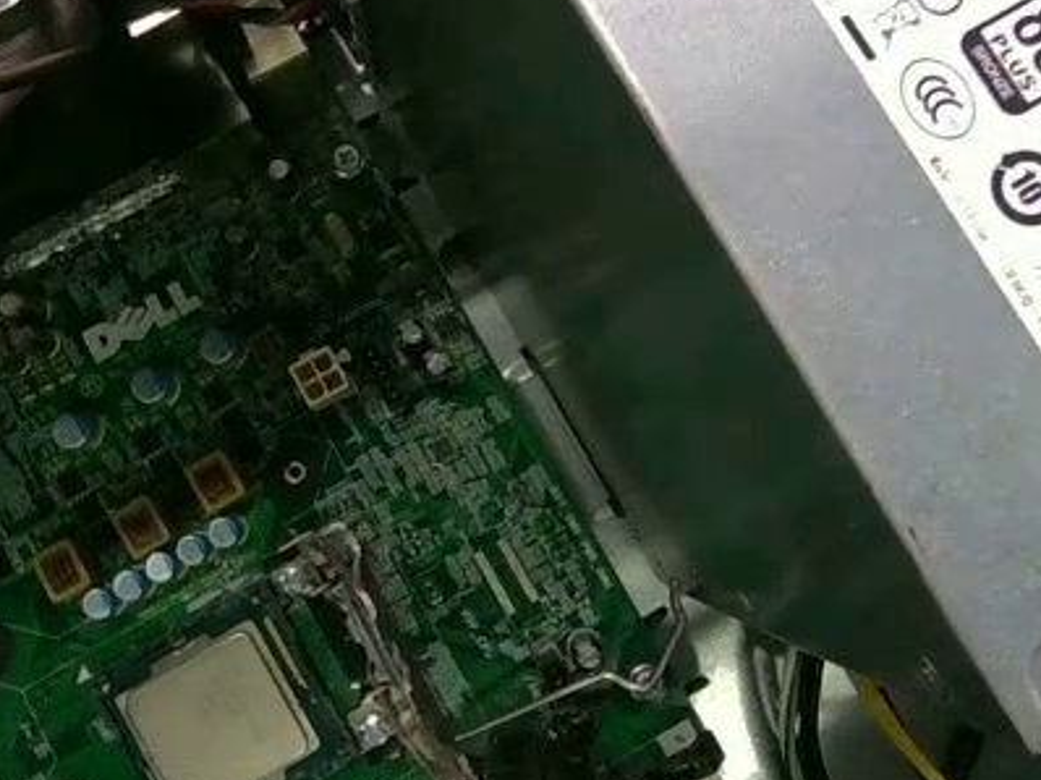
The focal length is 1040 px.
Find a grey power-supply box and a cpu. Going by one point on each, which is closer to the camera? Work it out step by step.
Grey power-supply box: at (895, 179), depth ≈ 9.1 cm
Cpu: at (223, 715), depth ≈ 21.3 cm
Comparison: 9.1 < 21.3
Closer: grey power-supply box
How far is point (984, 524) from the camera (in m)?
0.087
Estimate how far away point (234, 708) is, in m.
0.213
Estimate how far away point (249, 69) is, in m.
0.209
